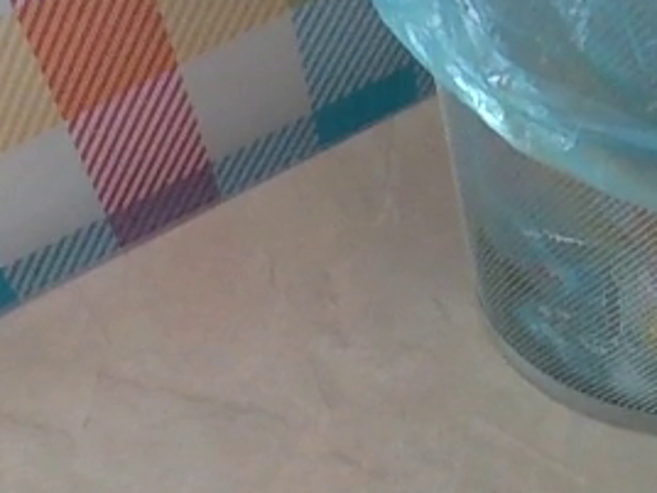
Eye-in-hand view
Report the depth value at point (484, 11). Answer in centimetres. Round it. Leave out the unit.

34

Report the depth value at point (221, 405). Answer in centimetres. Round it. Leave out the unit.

54

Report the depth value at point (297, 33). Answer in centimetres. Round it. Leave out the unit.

70

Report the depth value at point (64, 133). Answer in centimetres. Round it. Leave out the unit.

65

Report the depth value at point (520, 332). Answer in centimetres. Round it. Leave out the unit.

50

